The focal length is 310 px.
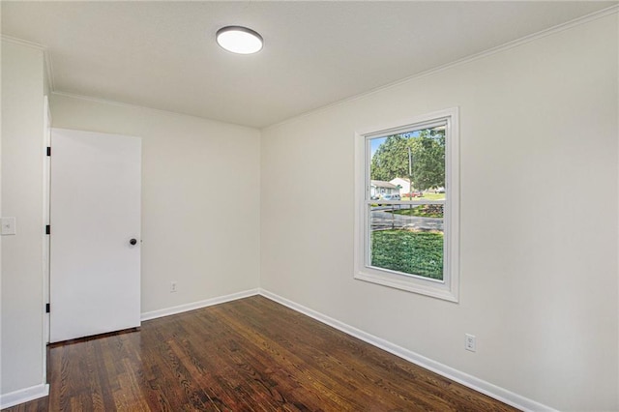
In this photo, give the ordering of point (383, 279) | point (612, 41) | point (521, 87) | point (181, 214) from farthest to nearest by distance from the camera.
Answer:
point (181, 214) → point (383, 279) → point (521, 87) → point (612, 41)

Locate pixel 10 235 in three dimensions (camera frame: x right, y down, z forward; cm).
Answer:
(-210, 21, 217)

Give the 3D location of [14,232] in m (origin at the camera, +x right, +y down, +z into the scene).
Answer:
(-2.08, 0.19, 2.19)

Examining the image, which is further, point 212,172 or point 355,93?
point 212,172

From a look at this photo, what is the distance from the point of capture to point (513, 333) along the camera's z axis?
2.18 m

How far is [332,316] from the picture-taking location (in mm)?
3576

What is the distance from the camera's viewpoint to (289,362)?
8.98ft

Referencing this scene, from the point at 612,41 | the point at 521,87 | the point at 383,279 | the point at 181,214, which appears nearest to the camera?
the point at 612,41

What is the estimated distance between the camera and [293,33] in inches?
82.4

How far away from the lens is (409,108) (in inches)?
111

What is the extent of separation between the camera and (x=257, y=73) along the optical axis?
2.73 m

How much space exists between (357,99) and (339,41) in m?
1.15

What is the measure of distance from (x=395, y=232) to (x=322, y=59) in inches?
67.8

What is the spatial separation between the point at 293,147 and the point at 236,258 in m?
1.83

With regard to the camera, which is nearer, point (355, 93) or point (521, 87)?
point (521, 87)

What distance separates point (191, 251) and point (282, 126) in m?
2.12

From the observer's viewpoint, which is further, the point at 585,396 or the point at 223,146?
the point at 223,146

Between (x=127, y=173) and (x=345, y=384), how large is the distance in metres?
3.05

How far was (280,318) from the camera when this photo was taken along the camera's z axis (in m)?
3.76

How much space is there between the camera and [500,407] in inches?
84.1

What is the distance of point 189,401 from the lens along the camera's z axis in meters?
2.19

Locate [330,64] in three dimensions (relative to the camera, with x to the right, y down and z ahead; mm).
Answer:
(172, -1171, 2557)

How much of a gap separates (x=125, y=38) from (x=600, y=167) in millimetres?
3194
